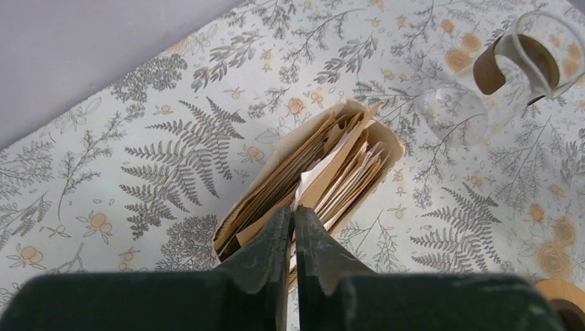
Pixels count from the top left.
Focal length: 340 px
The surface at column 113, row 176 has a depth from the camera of 0.32 m.
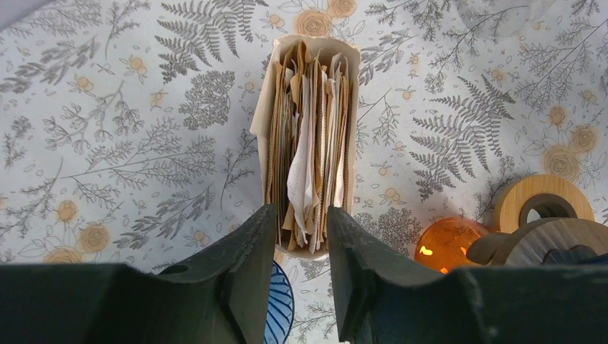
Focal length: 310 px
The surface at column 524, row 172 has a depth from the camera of 0.34 m.
